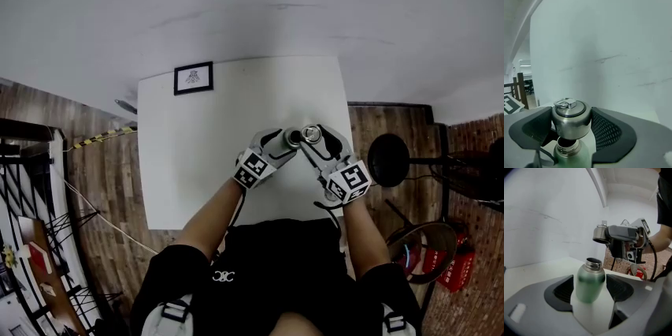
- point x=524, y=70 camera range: 135.2 inches
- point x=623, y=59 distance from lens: 13.0 inches
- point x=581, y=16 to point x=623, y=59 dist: 14.9 inches
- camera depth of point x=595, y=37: 14.4 inches
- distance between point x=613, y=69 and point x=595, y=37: 7.6 inches
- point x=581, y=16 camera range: 14.4 inches
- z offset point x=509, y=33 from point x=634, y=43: 33.8 inches
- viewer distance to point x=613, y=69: 14.3 inches
